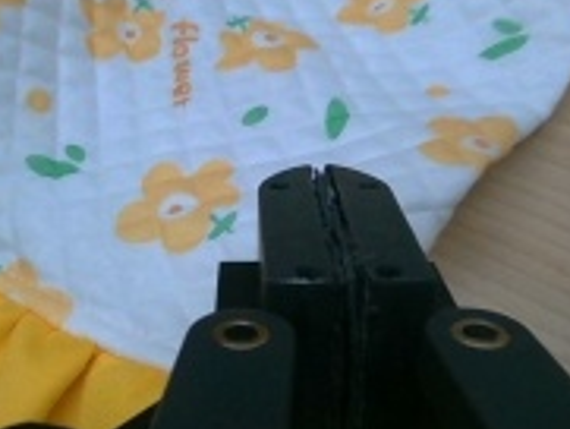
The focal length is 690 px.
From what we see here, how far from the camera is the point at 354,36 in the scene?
202 millimetres

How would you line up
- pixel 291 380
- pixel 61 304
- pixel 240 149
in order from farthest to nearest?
pixel 240 149 → pixel 61 304 → pixel 291 380

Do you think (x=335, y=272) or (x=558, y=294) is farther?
(x=558, y=294)

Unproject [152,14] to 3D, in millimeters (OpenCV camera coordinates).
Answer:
(-42, -63, 210)

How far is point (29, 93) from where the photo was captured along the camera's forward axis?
18.7 cm

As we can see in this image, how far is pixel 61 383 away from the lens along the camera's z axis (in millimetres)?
139

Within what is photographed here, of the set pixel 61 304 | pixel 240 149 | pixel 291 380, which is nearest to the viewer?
pixel 291 380

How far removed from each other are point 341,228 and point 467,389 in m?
0.033

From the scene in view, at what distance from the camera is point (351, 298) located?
8.2cm

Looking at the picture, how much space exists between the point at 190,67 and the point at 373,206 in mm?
116

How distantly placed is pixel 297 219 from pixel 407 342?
0.023 m

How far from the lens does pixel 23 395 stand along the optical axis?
0.134 meters

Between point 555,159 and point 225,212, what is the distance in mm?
88

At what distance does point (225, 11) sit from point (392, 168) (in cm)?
8.1

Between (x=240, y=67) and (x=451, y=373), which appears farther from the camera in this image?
(x=240, y=67)

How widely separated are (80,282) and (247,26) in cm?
9.2

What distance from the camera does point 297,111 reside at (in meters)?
0.179

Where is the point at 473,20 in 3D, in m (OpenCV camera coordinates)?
(0.055, -0.057, 0.199)

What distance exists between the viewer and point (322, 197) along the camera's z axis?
0.101 m

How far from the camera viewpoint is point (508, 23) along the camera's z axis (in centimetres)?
19.6

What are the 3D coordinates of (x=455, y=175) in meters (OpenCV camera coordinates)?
(0.040, -0.009, 0.162)

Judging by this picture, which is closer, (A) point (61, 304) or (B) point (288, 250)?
(B) point (288, 250)

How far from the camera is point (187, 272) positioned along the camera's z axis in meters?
0.154
